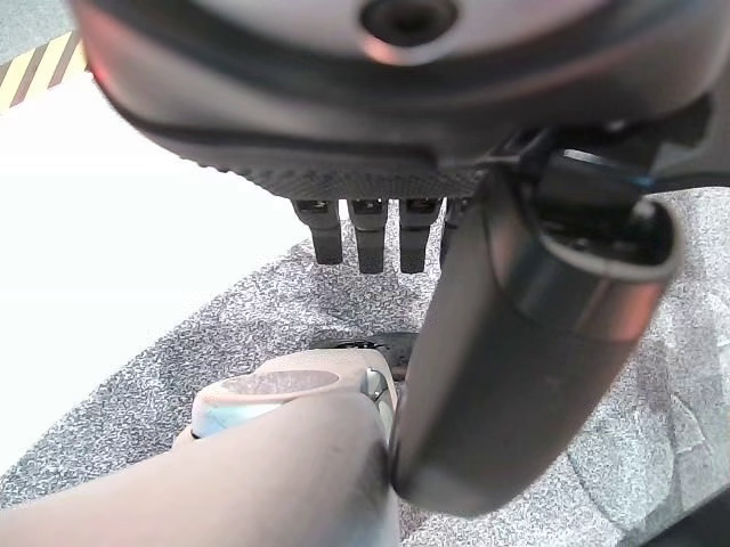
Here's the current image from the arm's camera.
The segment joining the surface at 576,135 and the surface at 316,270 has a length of 0.447 metres.
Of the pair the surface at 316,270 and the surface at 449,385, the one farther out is the surface at 316,270.
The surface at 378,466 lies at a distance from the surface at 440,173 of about 0.087 metres.
